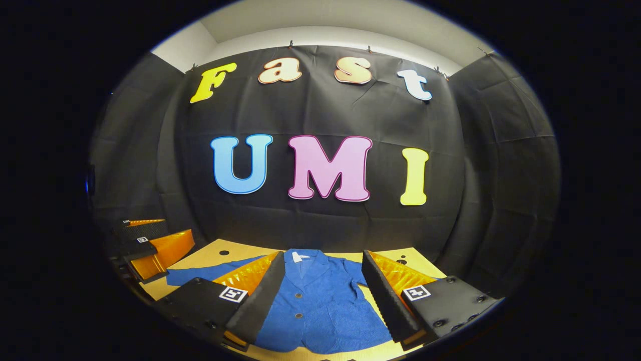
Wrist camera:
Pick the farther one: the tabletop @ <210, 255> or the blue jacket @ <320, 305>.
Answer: tabletop
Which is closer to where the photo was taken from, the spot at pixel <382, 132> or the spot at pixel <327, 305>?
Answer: spot at pixel <327, 305>
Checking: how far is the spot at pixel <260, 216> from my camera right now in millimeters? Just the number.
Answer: 733
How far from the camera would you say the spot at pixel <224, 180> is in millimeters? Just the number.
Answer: 685
